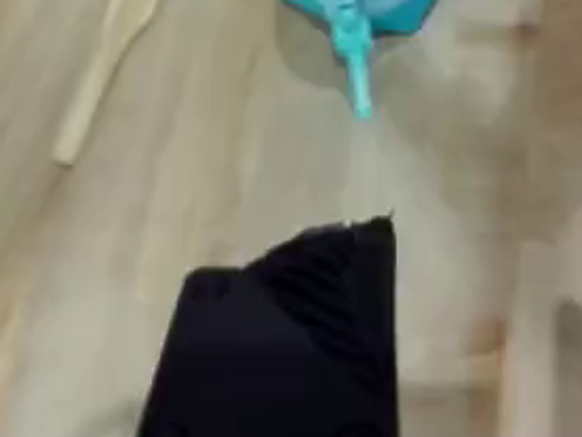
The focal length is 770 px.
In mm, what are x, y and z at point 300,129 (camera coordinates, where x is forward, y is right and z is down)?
(400, 5, -46)

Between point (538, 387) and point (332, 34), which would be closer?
point (538, 387)

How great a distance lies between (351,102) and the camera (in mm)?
402

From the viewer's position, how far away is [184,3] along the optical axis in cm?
42.6

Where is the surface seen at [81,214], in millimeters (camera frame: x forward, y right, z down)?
(397, -102, -3)

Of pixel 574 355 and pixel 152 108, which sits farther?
pixel 152 108

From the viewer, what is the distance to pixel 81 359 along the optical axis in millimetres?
378

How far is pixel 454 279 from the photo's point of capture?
1.219 feet

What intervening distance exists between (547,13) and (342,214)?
0.532ft

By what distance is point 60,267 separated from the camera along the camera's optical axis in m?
0.39

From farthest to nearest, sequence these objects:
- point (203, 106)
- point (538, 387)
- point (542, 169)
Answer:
1. point (203, 106)
2. point (542, 169)
3. point (538, 387)

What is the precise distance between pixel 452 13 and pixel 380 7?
0.178 ft

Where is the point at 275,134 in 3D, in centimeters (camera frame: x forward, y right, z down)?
(40.1, -0.7, -4.4)

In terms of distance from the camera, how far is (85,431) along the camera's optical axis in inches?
14.51

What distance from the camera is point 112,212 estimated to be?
0.40 meters

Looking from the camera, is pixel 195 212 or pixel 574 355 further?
pixel 195 212

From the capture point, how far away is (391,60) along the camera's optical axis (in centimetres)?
40.7

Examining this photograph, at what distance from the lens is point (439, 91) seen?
40.0 cm

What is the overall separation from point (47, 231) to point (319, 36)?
170 millimetres

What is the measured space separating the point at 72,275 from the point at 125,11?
14.3cm

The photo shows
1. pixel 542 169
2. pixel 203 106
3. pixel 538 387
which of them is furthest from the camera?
pixel 203 106

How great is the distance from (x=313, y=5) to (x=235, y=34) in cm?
4.6

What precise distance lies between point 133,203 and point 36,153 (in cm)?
5.7
